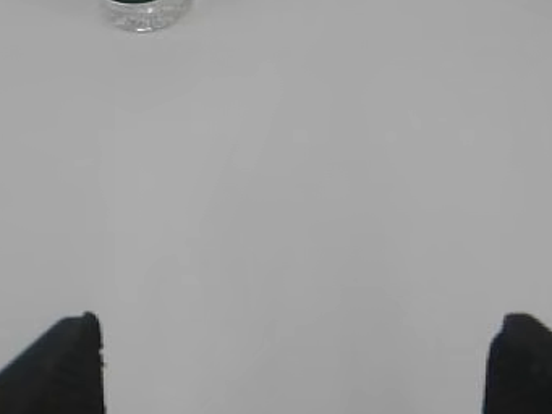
Looking at this photo, what's the depth of point x=284, y=303? Tell me briefly.
The estimated depth of point x=284, y=303 from the camera is 358 millimetres.
What's the depth of point x=361, y=54 in this frame? Tell me briefly.
Looking through the camera, point x=361, y=54 is about 449 millimetres away.
What is the Euclidean distance between point x=112, y=375 and point x=348, y=222? Tell me briefly.
Point x=112, y=375 and point x=348, y=222 are 129 millimetres apart.
Which lies at the greater depth: point x=473, y=46 or point x=25, y=306? Tell me briefly.
Out of point x=473, y=46 and point x=25, y=306, the one further from the camera is point x=473, y=46.
